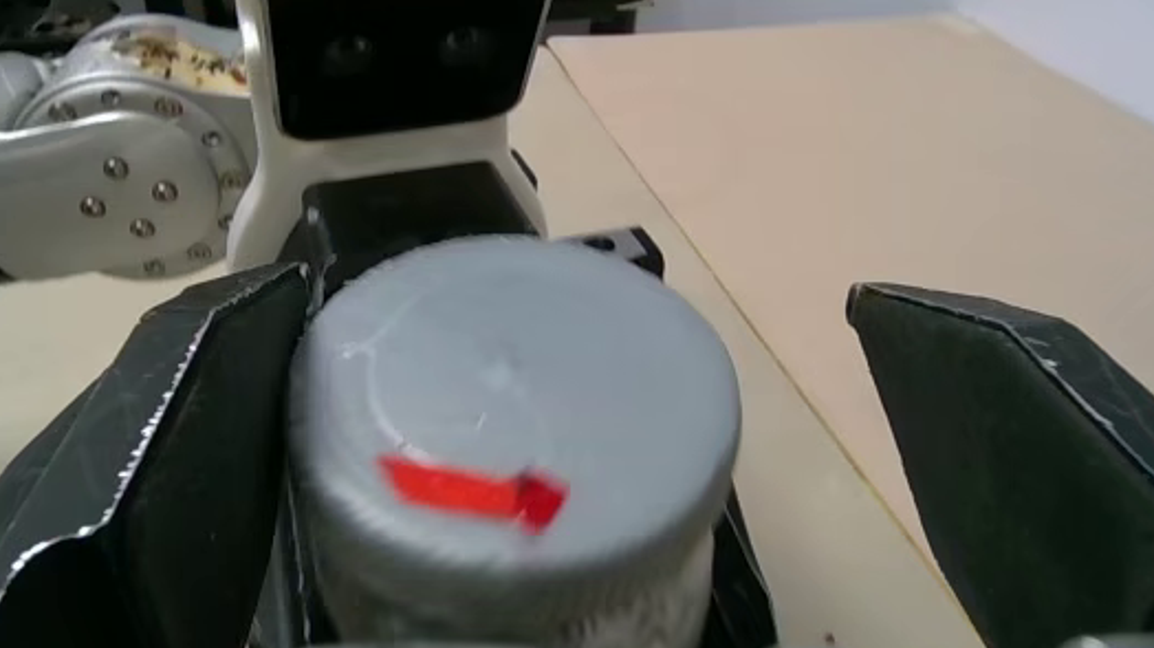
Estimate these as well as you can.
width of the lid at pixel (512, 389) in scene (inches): 1.7
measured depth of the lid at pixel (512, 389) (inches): 3.3
